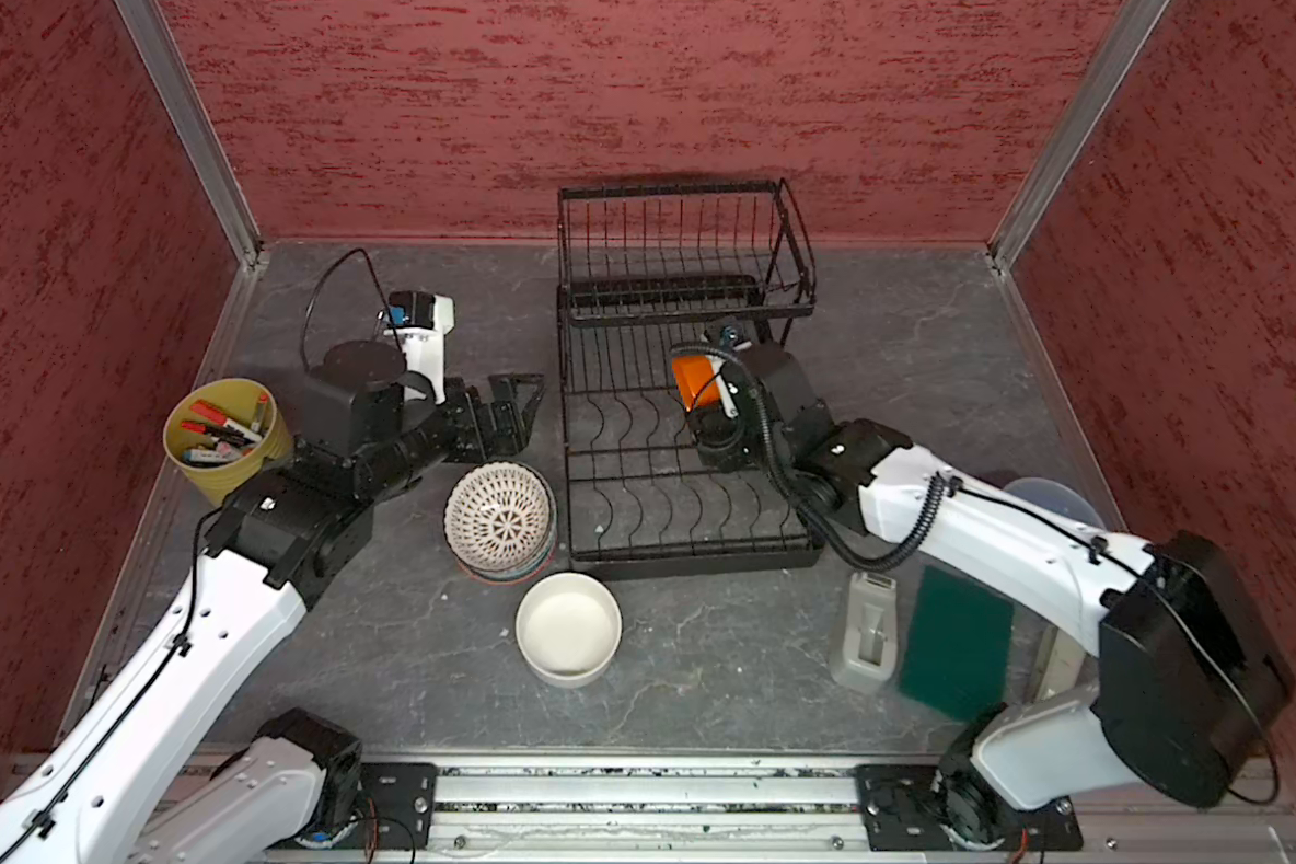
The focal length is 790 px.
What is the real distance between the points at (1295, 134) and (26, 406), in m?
1.268
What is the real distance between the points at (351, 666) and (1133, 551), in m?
0.720
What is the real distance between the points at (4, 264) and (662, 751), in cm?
79.8
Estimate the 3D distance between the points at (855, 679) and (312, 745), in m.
0.522
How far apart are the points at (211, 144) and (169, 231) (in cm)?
14.6
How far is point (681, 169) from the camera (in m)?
1.154
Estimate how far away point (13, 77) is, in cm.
77.2
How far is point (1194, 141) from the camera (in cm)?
89.3
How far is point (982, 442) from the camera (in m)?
1.021
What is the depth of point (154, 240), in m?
1.023
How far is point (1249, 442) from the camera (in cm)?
81.3
